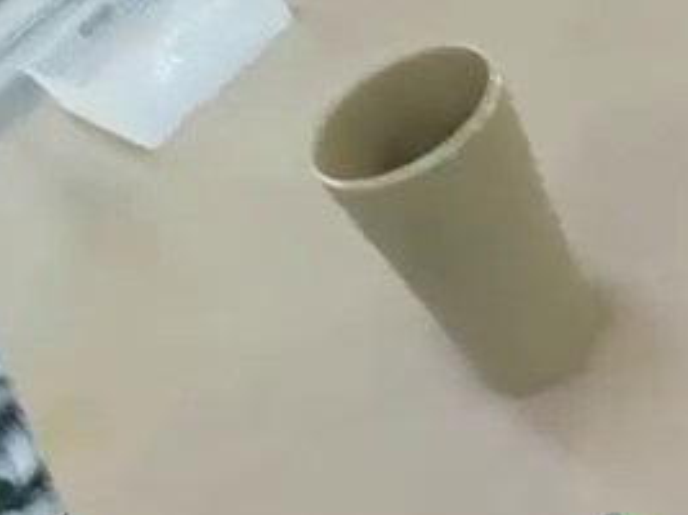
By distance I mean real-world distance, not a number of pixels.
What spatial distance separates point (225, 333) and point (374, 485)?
184 mm

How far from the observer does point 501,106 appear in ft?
1.150

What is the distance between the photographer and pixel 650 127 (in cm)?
53.1

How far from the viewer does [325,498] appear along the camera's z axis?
46.4 centimetres

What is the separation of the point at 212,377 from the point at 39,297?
257 millimetres

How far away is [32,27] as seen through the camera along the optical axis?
405.9 centimetres

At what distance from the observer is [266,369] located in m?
0.552

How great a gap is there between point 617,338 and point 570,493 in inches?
3.38

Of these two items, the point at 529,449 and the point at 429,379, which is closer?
the point at 529,449

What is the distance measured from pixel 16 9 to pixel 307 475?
400.6 cm

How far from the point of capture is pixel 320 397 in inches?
20.28

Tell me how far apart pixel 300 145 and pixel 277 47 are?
181mm

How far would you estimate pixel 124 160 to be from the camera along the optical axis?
2.816ft

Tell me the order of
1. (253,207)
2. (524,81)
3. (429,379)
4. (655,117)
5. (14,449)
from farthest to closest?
(14,449)
(253,207)
(524,81)
(655,117)
(429,379)

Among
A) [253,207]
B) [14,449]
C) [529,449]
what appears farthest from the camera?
[14,449]

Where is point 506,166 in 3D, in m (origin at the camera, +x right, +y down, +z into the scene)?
(0.063, -0.035, 0.358)

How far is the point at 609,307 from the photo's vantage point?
18.03 inches

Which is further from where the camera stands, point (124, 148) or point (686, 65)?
point (124, 148)

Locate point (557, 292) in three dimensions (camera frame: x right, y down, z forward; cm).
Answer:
(9.5, 1.5, 40.9)

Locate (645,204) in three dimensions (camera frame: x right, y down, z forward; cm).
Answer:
(16.5, -2.9, 49.3)

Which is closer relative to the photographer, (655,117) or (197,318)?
(655,117)

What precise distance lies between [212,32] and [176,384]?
1.192 ft

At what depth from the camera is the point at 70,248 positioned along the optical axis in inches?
31.04
